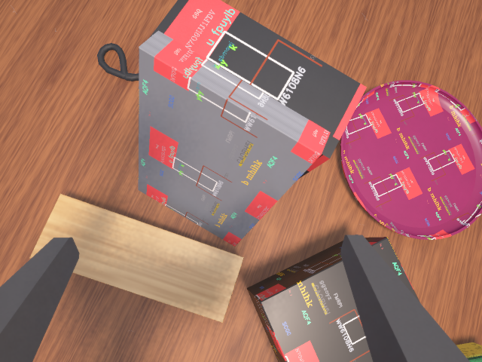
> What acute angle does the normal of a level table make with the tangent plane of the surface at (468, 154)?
around 90°
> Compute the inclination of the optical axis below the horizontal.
around 77°
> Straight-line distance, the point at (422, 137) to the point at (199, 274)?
around 276 millimeters
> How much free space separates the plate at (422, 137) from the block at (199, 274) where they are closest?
around 126 millimeters
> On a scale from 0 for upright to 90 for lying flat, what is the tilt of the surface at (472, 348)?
around 0°
